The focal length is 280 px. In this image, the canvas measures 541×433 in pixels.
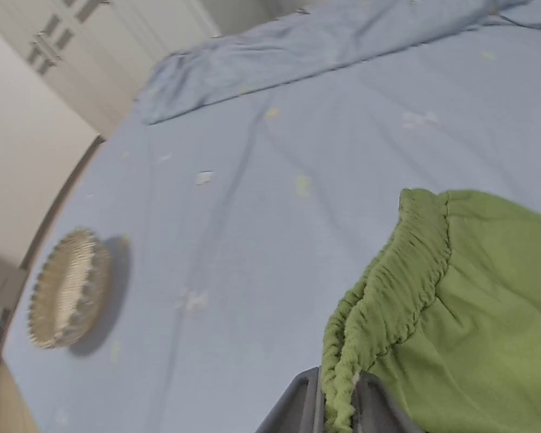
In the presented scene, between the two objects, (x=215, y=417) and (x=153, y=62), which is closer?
(x=215, y=417)

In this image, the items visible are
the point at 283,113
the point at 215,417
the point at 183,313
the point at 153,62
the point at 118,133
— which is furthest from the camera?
the point at 153,62

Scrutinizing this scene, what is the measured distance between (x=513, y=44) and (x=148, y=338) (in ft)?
2.675

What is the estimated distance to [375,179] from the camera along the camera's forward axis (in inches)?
13.46

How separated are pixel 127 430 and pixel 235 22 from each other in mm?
1516

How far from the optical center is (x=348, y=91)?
48.2 centimetres

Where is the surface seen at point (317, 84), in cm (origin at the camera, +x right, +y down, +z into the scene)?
(8.9, -27.5, 54.8)

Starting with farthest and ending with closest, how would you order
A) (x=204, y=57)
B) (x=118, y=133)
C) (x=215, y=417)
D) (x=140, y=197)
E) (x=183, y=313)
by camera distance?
(x=118, y=133) > (x=204, y=57) > (x=140, y=197) > (x=183, y=313) > (x=215, y=417)

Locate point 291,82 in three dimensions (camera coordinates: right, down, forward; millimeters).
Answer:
(39, -303, 607)

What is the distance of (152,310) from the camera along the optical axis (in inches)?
17.01

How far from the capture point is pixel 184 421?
30.0cm

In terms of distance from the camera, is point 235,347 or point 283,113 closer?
point 235,347

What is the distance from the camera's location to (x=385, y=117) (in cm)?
39.6

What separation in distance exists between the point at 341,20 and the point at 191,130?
1.503 feet

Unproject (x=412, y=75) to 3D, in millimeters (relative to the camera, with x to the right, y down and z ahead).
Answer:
(241, -256, 424)

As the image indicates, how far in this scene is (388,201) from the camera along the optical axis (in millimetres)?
314

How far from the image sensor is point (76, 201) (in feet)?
3.227

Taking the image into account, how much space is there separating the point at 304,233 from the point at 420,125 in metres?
0.228

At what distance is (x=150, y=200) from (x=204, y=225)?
0.747ft

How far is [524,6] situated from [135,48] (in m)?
1.635

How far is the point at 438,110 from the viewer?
0.352 m

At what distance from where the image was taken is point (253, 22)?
132.6cm
